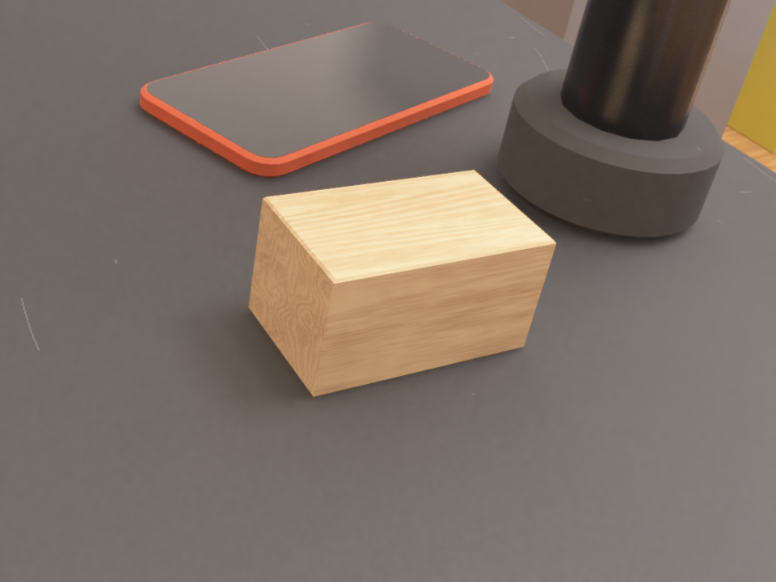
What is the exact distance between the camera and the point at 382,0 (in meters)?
0.58

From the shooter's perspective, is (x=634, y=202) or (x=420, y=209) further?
(x=634, y=202)

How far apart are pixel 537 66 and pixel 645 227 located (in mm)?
164

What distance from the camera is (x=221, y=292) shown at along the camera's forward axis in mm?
333

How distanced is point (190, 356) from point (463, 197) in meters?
0.09

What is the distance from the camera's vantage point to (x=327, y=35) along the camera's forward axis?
499mm

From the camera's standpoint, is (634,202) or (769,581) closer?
(769,581)

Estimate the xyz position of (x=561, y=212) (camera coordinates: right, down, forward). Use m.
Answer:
(0.065, -0.029, 0.402)

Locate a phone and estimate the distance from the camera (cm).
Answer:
(314, 96), 44.2 cm

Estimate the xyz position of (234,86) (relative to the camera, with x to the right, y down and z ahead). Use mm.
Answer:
(-62, -83, 436)

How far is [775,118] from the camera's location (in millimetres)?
2037

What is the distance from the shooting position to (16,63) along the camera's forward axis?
0.44 meters

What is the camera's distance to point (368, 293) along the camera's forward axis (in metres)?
0.29

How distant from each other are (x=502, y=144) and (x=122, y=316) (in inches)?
7.10

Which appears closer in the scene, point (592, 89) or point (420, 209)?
point (420, 209)

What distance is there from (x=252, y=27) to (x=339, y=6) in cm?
6.3

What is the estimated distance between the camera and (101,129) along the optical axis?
15.90 inches

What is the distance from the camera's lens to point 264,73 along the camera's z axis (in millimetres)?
451
